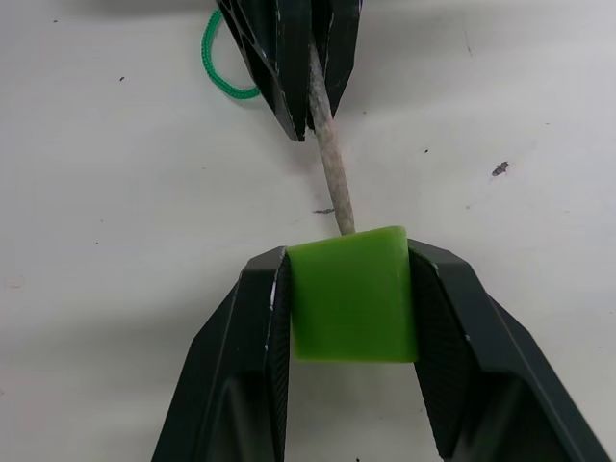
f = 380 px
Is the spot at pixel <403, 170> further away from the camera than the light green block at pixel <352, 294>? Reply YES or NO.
YES.
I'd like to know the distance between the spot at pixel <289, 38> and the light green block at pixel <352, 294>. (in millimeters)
They're about 58 mm apart.
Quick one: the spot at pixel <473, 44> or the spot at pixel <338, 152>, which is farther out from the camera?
The spot at pixel <473, 44> is deeper.
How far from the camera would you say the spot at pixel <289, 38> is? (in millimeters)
83 mm.
